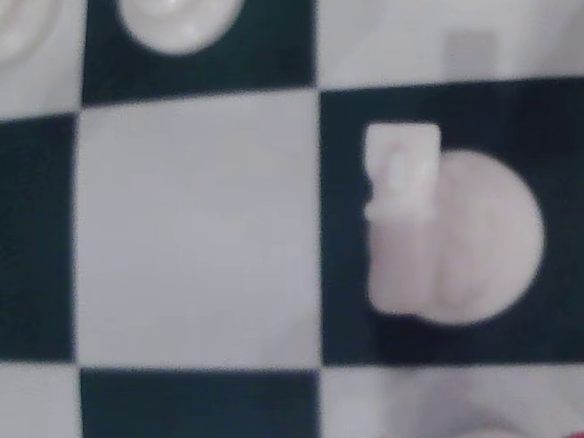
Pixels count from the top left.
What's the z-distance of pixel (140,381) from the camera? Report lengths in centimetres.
approximately 15.3cm
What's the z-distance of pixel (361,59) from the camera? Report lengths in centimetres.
approximately 14.8cm
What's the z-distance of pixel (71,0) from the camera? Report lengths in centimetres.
approximately 16.3cm
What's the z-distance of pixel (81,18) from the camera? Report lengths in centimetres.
approximately 16.2cm
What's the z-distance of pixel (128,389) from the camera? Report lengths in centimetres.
approximately 15.3cm
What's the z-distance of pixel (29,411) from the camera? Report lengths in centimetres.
approximately 15.8cm
